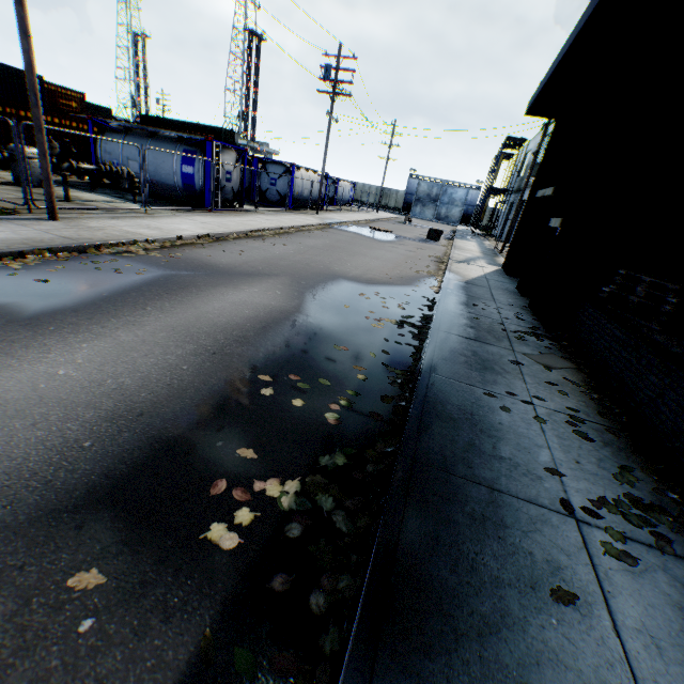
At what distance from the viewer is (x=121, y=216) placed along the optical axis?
1108 centimetres

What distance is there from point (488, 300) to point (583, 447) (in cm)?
627

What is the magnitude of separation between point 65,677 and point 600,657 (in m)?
2.75

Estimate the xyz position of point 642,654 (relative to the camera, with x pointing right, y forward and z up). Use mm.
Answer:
(1717, 1952, -1784)

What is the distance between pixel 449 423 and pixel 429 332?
9.42 feet

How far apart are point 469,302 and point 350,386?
5.64 metres

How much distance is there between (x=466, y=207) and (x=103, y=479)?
201 ft

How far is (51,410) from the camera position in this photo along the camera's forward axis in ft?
10.2

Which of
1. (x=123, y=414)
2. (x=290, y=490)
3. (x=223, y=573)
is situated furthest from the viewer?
(x=123, y=414)

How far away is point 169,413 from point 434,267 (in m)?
12.6

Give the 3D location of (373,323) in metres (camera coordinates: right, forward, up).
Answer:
(0.62, 6.74, 0.37)

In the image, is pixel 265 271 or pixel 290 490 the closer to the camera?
pixel 290 490

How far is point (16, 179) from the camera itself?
1324 centimetres

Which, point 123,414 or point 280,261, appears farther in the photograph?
point 280,261

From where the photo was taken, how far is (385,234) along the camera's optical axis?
22.6 metres

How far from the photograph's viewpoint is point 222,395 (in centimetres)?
377

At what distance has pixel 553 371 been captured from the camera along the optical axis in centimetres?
559

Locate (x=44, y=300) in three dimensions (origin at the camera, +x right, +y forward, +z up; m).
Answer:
(-4.43, 5.09, 0.61)

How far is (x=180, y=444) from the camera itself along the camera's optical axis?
3.03 metres

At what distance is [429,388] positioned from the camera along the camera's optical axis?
4.33m

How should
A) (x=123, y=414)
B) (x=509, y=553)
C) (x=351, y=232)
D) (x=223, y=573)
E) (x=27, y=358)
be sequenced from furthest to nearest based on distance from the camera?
(x=351, y=232)
(x=27, y=358)
(x=123, y=414)
(x=509, y=553)
(x=223, y=573)

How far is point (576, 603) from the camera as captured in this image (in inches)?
84.8
